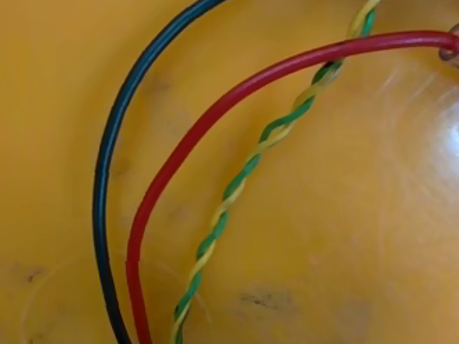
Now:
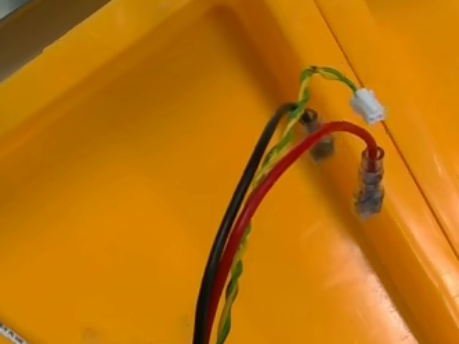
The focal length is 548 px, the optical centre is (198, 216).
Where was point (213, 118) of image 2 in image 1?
out of view
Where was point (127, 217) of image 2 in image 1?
out of view
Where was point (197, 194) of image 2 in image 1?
out of view
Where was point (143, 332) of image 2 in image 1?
out of view
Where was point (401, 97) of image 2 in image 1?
out of view
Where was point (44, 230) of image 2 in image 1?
out of view
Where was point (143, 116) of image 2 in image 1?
out of view
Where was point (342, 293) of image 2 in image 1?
out of view
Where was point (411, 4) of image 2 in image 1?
out of view
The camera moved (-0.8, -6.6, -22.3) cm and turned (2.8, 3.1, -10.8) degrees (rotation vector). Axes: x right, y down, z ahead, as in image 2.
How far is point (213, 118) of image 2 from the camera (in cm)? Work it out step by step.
In image 1: out of view, so can't triangulate
Depth ≈ 27.2 cm
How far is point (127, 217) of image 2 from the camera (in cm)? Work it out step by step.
In image 1: out of view, so can't triangulate
Depth ≈ 28.5 cm
